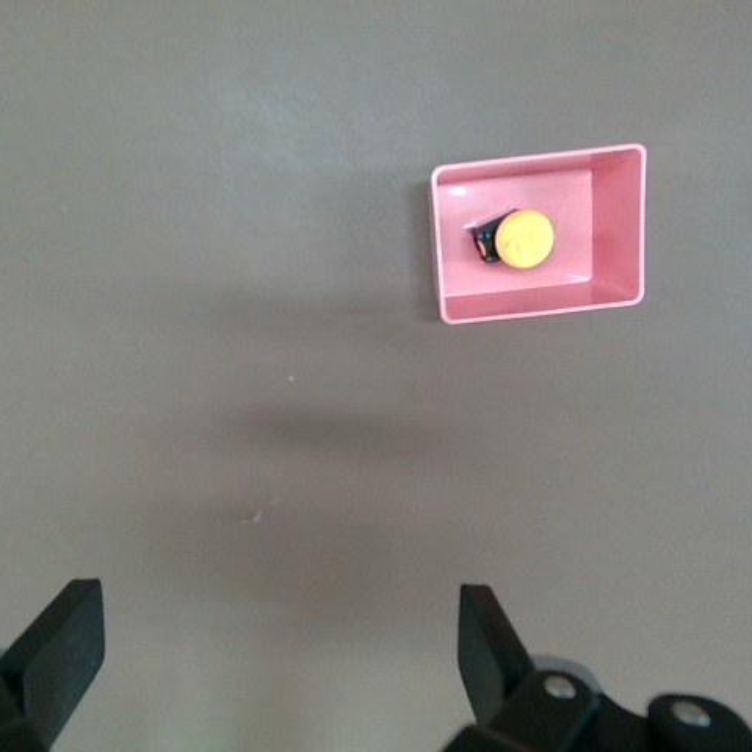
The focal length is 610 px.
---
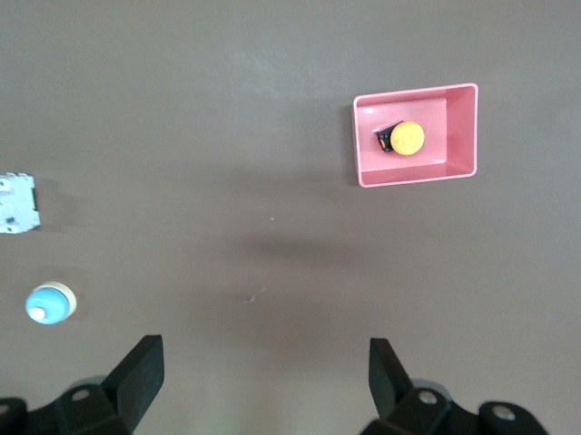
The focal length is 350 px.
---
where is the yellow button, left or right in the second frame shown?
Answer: right
